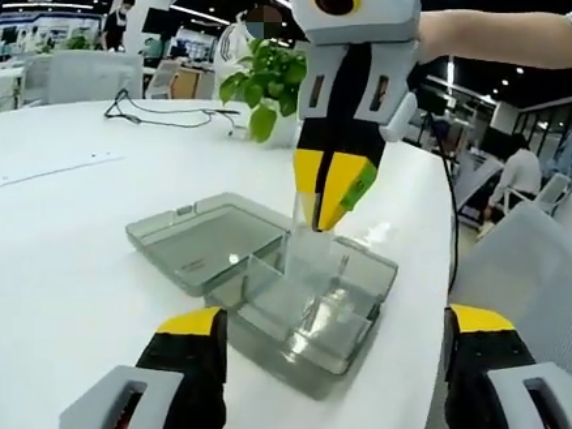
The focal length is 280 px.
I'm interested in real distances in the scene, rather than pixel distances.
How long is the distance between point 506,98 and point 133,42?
7199mm

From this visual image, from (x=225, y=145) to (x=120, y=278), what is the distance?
48.3 centimetres

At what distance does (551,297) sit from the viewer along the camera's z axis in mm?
167

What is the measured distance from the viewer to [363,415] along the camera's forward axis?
15.5 cm

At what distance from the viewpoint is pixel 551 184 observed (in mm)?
1510

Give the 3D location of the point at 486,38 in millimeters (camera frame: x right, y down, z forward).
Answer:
(187, -170, 171)

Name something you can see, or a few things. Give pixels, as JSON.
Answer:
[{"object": "box", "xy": [289, 346]}]

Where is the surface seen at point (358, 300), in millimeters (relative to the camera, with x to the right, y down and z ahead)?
(73, 91, 271)

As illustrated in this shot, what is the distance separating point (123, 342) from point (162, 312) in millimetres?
47

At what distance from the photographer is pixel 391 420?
0.492 ft

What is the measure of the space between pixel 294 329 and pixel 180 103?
3.535ft

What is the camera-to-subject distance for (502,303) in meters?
0.229

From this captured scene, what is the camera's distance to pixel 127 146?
495mm

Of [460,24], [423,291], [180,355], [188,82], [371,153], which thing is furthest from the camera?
[188,82]

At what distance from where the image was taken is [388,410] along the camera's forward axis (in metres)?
0.159

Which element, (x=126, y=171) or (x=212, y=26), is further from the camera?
(x=212, y=26)

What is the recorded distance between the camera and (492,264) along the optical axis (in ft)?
0.927

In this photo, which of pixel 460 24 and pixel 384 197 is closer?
pixel 460 24
